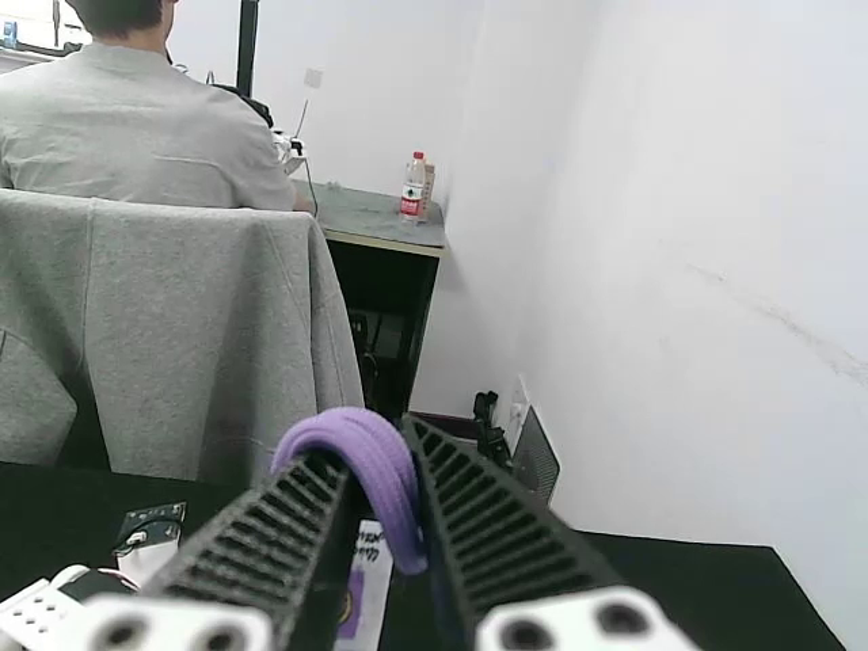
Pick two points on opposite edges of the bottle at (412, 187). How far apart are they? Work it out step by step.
True span ≈ 20.2 cm
Opposite edges: (410, 220), (416, 152)
Apparent span = √((416 - 410)² + (220 - 152)²) = 68 px
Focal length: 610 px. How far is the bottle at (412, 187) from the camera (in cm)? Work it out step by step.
Depth = focal length · true span / apparent span = 610 · 20.2 / 68 = 181.2 cm
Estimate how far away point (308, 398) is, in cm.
83.5
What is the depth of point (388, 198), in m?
2.007
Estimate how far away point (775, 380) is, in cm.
74.0
